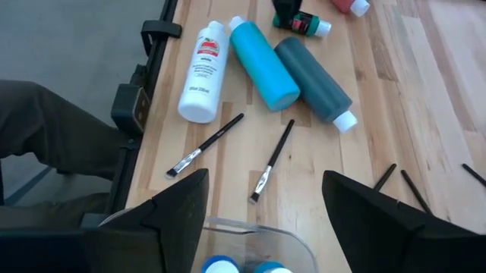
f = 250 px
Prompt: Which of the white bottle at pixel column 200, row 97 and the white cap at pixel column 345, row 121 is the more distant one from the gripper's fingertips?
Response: the white cap

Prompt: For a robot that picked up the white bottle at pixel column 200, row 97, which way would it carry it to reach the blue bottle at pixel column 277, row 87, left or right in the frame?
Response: right

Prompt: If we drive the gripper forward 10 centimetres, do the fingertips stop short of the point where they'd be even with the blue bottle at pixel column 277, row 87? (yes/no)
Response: yes

